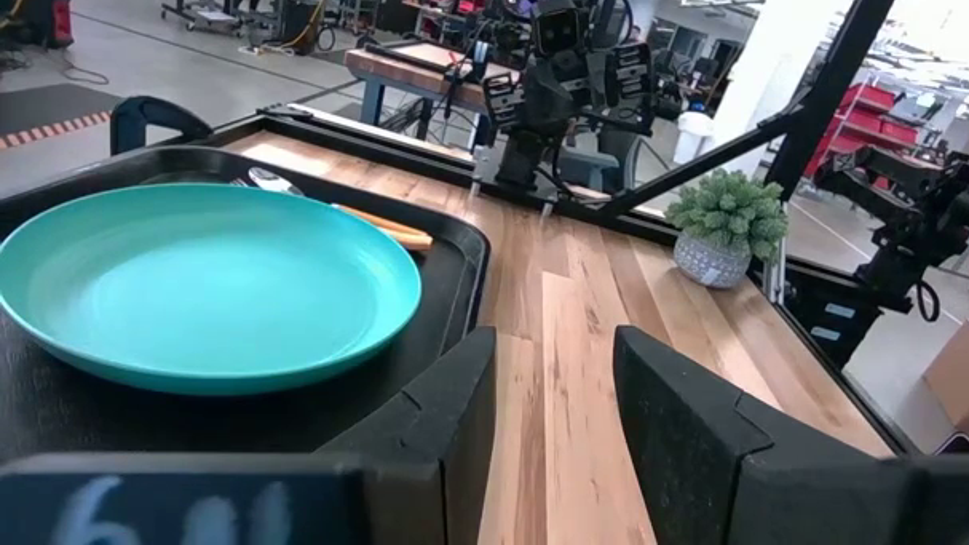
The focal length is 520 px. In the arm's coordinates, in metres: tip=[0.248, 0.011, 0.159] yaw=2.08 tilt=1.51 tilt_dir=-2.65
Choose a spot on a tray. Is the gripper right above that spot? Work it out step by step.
Tray: at (69, 411)
Going straight down, the gripper lands: below the picture
Gap right in the picture ≈ -0.200 m
Gap up in the picture ≈ 0.116 m
Picture right, in the arm's axes = (cos(yaw), sin(yaw)) = (cos(2.08), sin(2.08)) = (-0.487, 0.873)
Picture up, in the arm's axes = (-sin(yaw), cos(yaw)) = (-0.873, -0.487)
Move = gap right * picture right + gap up * picture up = -0.200 * (-0.487, 0.873) + 0.116 * (-0.873, -0.487) = (-0.004, -0.231) m
Target = tip + move = (0.248, 0.011) + (-0.004, -0.231) = (0.244, -0.220) m
Distance to move = sqrt((-0.004)^2 + (-0.231)^2) = 0.231 m
Lined up (within 0.02 m)? 0.231 >= 0.02, so no
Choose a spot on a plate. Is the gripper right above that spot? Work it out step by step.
Plate: at (200, 290)
Going straight down, the gripper lands: below the picture
Gap right in the picture ≈ -0.199 m
Gap up in the picture ≈ 0.235 m
Picture right, in the arm's axes = (cos(yaw), sin(yaw)) = (cos(2.08), sin(2.08)) = (-0.487, 0.873)
Picture up, in the arm's axes = (-sin(yaw), cos(yaw)) = (-0.873, -0.487)
Move = gap right * picture right + gap up * picture up = -0.199 * (-0.487, 0.873) + 0.235 * (-0.873, -0.487) = (-0.108, -0.288) m
Target = tip + move = (0.248, 0.011) + (-0.108, -0.288) = (0.140, -0.277) m
Distance to move = sqrt((-0.108)^2 + (-0.288)^2) = 0.308 m
Lined up (within 0.02 m)? 0.308 >= 0.02, so no
